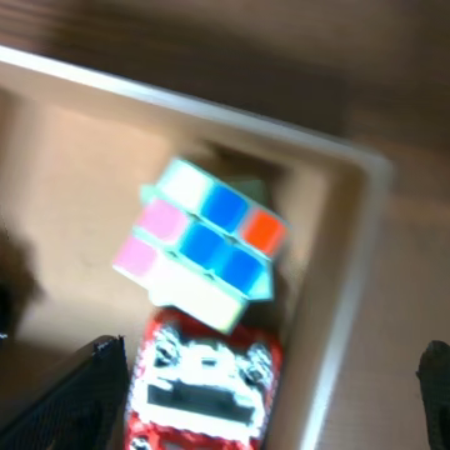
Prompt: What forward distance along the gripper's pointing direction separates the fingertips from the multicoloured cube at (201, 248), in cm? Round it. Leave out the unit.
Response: 8

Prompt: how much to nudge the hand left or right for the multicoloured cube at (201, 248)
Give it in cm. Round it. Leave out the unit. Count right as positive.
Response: -3

